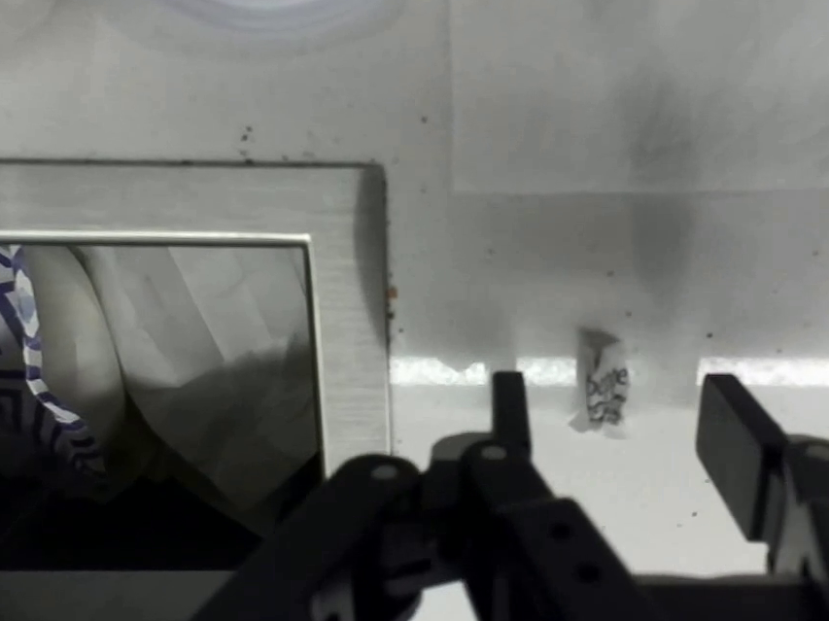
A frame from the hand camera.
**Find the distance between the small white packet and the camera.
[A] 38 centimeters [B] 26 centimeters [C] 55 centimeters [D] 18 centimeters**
D

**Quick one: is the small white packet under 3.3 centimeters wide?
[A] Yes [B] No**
A

